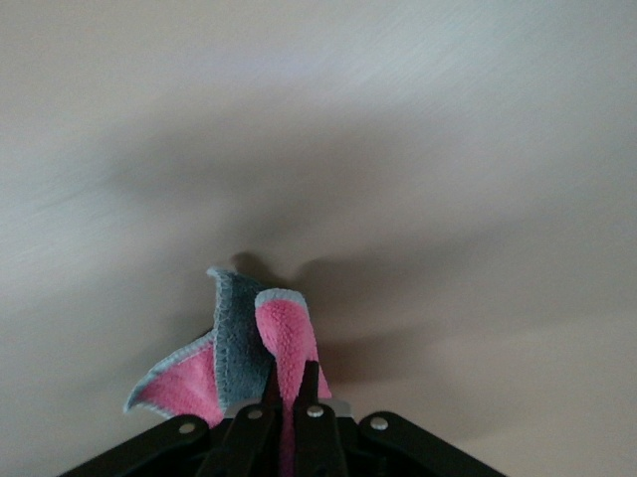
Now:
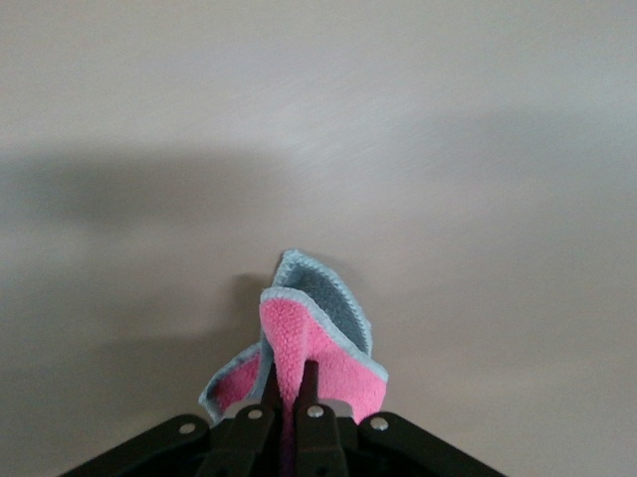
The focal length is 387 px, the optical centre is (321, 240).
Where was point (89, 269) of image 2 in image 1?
[147, 229]
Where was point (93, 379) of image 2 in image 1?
[184, 332]
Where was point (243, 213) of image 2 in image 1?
[276, 131]
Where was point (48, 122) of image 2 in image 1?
[66, 90]
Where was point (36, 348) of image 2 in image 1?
[130, 310]
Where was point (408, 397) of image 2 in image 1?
[537, 315]
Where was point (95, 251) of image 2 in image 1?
[147, 210]
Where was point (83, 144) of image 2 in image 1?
[101, 103]
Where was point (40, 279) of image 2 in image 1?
[111, 247]
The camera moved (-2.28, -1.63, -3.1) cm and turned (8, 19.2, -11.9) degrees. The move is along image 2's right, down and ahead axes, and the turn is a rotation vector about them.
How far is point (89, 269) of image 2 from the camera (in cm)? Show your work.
Match in image 1: (147, 229)
Lens distortion: small
Without the rotation = (147, 229) rotated by (-8, -19.2, 11.9) degrees = (-42, 227)
Parallax in x = -42 − 89 = -131 px
Pixels from centre = -42 − 321 = -363 px
Depth = (focal length × move right − pixels from centre × move ahead) / parallax = (387 × (-2.28) − (-363) × (-3.1)) / (-131) = (-882.36 − 1125.3) / (-131) = -2007.66 / (-131) = 15.3 cm
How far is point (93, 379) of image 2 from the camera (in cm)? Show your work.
Match in image 1: (184, 332)
Lens distortion: small
Without the rotation = (184, 332) rotated by (-8, -19.2, 11.9) degrees = (-29, 364)
Parallax in x = -29 − 93 = -122 px
Pixels from centre = -29 − 321 = -350 px
Depth = (focal length × move right − pixels from centre × move ahead) / parallax = (387 × (-2.28) − (-350) × (-3.1)) / (-122) = (-882.36 − 1085) / (-122) = -1967.36 / (-122) = 16.1 cm
